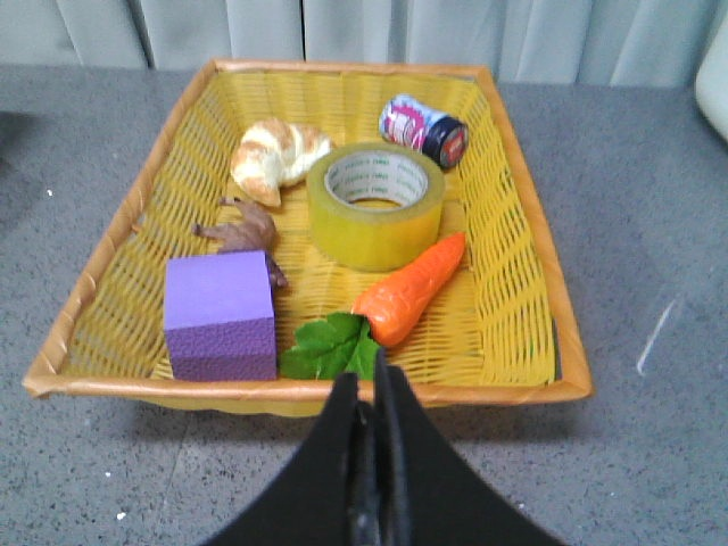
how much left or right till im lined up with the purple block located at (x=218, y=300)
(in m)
0.085 meters left.
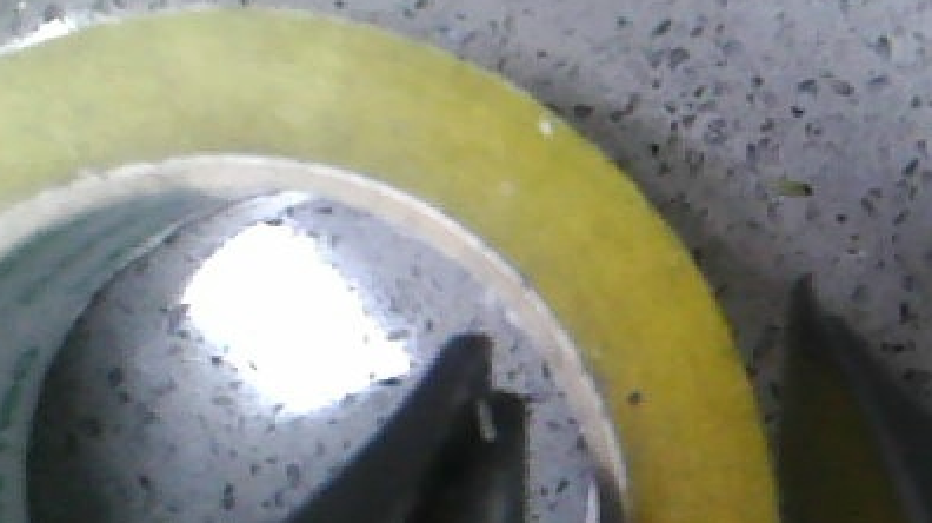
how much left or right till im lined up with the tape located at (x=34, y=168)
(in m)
0.061 meters left.
